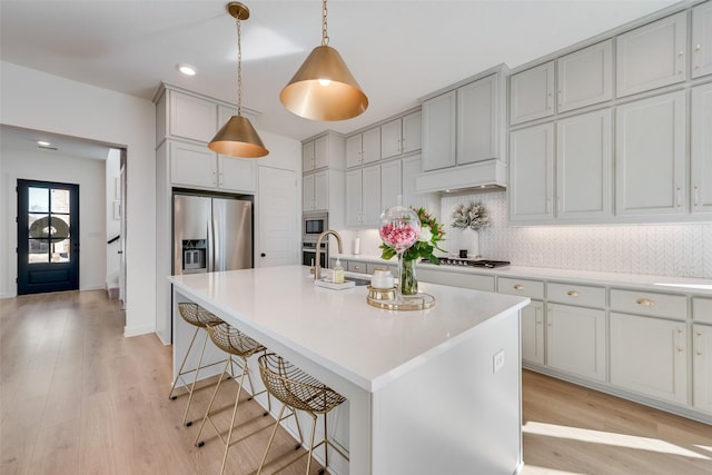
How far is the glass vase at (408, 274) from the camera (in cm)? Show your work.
Edges: (405, 258), (408, 295)
Real size: about 18.1 cm
Size in the image = sqrt((408 - 405)^2 + (295 - 258)^2) = 37 px
Focal length: about 300 px
Depth = focal length * real size / size in the image = 300 * 18.1 / 37 = 146.8 cm
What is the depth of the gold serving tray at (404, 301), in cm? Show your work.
Edges: (366, 298), (434, 298)
Real size: about 32.8 cm
Size in the image = 434 - 366 = 68 px
Depth = focal length * real size / size in the image = 300 * 32.8 / 68 = 144.7 cm
